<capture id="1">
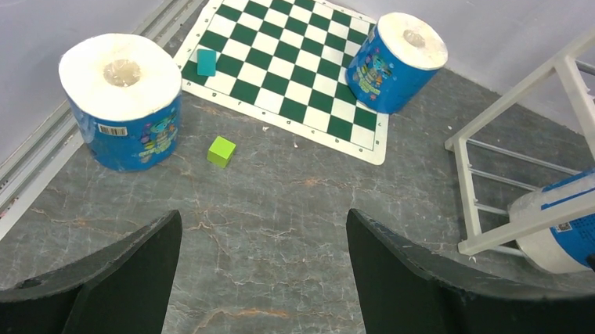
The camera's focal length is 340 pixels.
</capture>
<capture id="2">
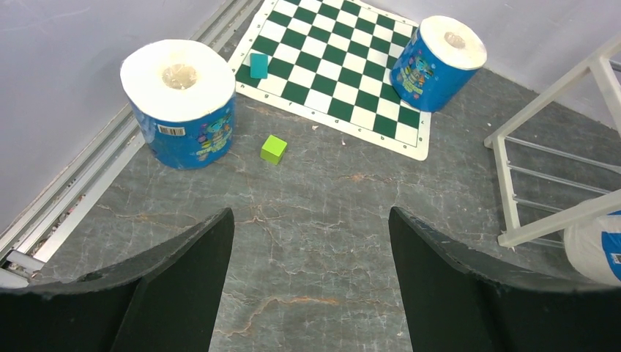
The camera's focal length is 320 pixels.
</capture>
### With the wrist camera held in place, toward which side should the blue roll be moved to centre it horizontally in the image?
right

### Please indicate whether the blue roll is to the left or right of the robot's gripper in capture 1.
right

